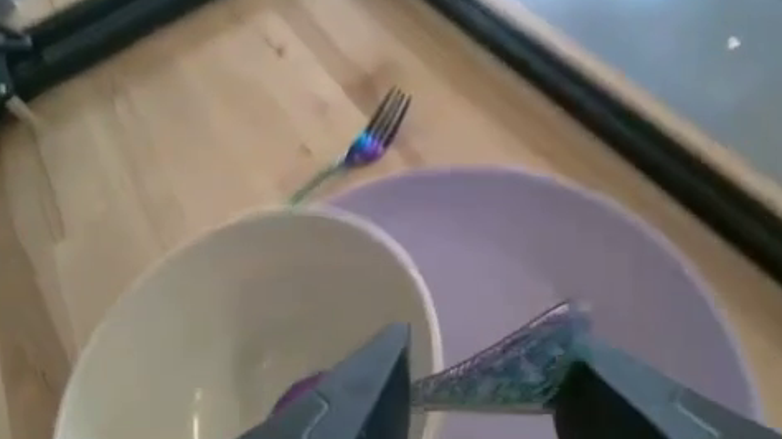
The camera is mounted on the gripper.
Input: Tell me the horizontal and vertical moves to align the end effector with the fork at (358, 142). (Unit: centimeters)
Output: left: 5.8, up: 0.1
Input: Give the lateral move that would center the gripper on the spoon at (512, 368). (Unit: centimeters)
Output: right: 0.3
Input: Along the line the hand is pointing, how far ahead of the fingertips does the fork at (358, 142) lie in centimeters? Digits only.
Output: 24.5
